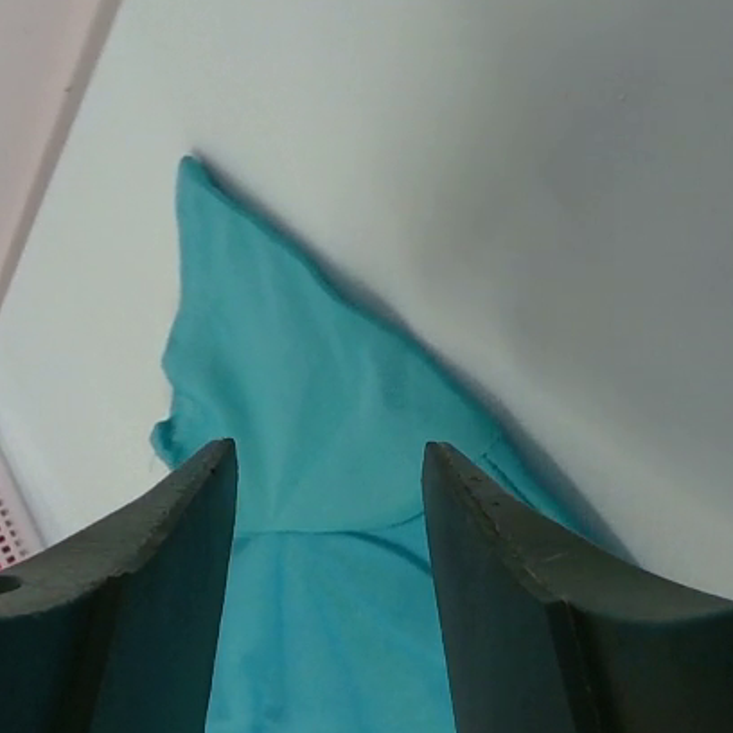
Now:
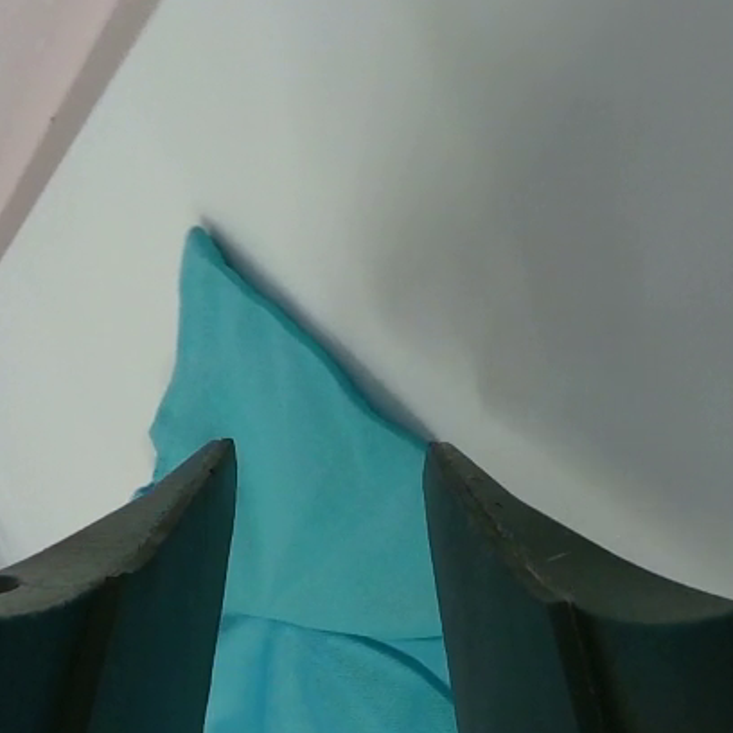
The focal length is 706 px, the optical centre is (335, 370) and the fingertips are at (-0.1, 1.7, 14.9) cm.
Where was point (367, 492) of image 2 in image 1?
[351, 384]
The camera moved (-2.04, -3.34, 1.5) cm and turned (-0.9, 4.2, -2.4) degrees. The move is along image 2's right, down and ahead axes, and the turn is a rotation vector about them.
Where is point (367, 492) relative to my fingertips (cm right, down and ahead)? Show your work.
Match in image 1: (351, 384)
Lens distortion: small
Without the rotation = (351, 384) rotated by (0.9, -4.2, 2.4) degrees = (299, 372)
Disparity in y = 372 - 492 = -120 px
Pixels from centre = 372 - 370 = 2 px
Depth = (focal length * move down - pixels from centre * move ahead) / disparity = (706 * (-3.34) - 2 * 1.5) / (-120) = (-2358.04 - 3) / (-120) = -2361.04 / (-120) = 19.7 cm
Right of the camera = (x - centre x) * depth / focal length = (367 - 335) * 19.7 / 706 = 0.9 cm
Down from the camera = (y - centre y) * depth / focal length = (492 - 370) * 19.7 / 706 = 3.4 cm
Offset = (right, down, depth) - fingertips = (0.9, 3.4, 19.7) - (-0.1, 1.7, 14.9) = (1.0, 1.7, 4.8) cm
Between the fingers? no
